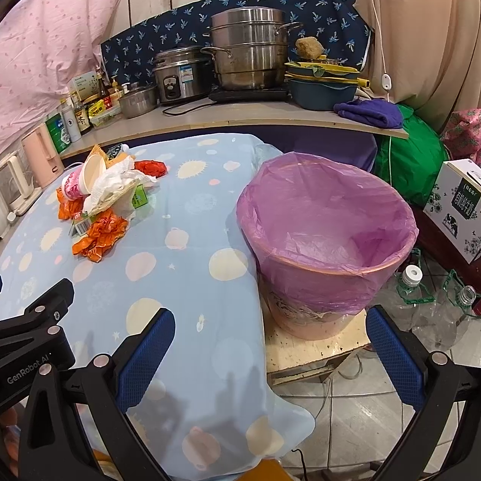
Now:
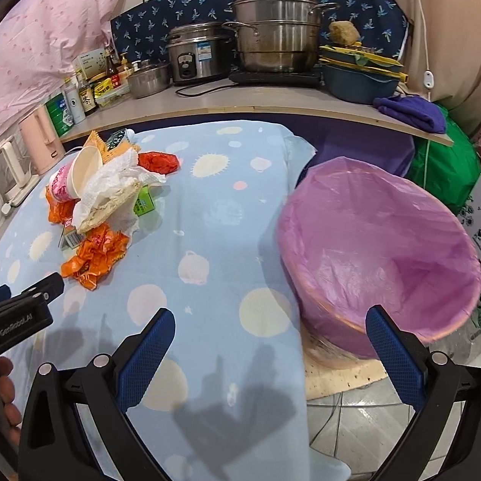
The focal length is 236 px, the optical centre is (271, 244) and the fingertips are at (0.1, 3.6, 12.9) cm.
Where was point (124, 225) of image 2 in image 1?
[124, 214]
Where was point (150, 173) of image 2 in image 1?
[144, 175]
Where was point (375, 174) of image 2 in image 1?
[322, 163]
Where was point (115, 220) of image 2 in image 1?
[117, 209]
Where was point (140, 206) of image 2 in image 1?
[137, 200]
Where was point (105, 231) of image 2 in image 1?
[110, 214]
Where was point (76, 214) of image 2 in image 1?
[87, 204]
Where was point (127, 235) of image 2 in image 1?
[127, 220]
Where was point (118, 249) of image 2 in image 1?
[120, 229]
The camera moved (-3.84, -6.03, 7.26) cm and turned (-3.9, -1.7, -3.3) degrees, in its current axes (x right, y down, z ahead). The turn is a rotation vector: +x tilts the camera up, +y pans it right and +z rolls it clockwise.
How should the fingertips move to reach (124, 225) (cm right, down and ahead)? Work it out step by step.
In image 1: (124, 214)
Lens distortion: too large to triangulate
Depth by eye ≈ 25.0 cm
Right of the camera ≈ -18.2 cm
Down from the camera ≈ -2.4 cm
From the fingertips = (right, down, depth) - fingertips = (-18.2, -2.4, 25.0) - (0.1, 3.6, 12.9) = (-18.3, -6.0, 12.1) cm
Would closing now pinch that exact spot? no
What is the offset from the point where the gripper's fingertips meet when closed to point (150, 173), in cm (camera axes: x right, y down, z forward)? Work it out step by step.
In image 1: (144, 175)
Lens distortion: too large to triangulate
Depth by eye ≈ 27.5 cm
Right of the camera ≈ -16.2 cm
Down from the camera ≈ -9.6 cm
From the fingertips = (right, down, depth) - fingertips = (-16.2, -9.6, 27.5) - (0.1, 3.6, 12.9) = (-16.3, -13.2, 14.6) cm
Would closing now pinch that exact spot? no
